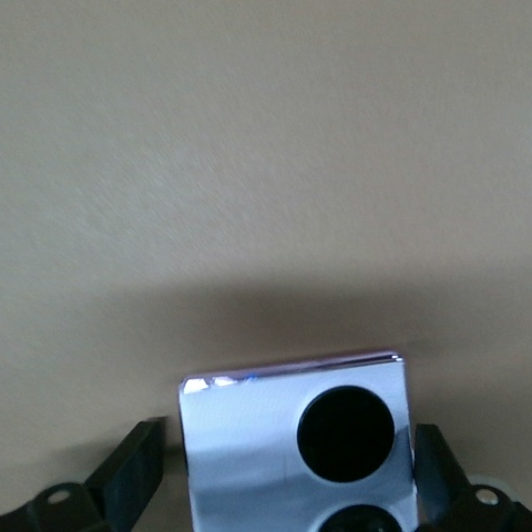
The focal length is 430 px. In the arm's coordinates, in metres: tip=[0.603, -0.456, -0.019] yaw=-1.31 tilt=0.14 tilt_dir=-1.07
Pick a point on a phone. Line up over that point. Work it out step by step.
Phone: pixel (298, 448)
Going straight down, the gripper lands at: (289, 433)
Gap right in the image ≈ 0.001 m
Gap up in the image ≈ 0.005 m, after correcting for the viewing angle (in raw pixels, the point is below the landing spot)
Image right, in the arm's axes = (cos(yaw), sin(yaw)) = (cos(-1.31), sin(-1.31)) = (0.258, -0.966)
Image up, in the arm's axes = (-sin(yaw), cos(yaw)) = (0.966, 0.258)
Move = gap right × image right + gap up × image up = 0.001 × (0.258, -0.966) + 0.005 × (0.966, 0.258) = (0.005, 0.000) m
Target = tip + move = (0.603, -0.456) + (0.005, 0.000) = (0.608, -0.456) m
Distance to move = √(0.005² + 0.000²) = 0.005 m
Lined up already (within 0.02 m)? 0.005 < 0.02, so yes
